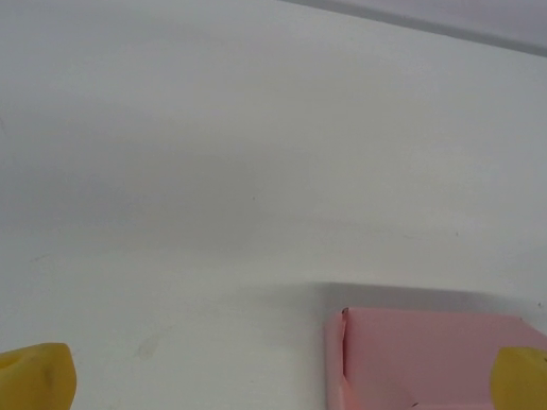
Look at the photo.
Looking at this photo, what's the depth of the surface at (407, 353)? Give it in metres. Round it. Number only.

0.25

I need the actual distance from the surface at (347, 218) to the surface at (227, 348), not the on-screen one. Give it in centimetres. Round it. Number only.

15

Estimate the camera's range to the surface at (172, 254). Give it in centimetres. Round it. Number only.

32

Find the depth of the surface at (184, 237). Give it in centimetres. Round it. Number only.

33

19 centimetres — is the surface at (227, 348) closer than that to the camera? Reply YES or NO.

NO

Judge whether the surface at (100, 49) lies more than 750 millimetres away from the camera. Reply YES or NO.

NO

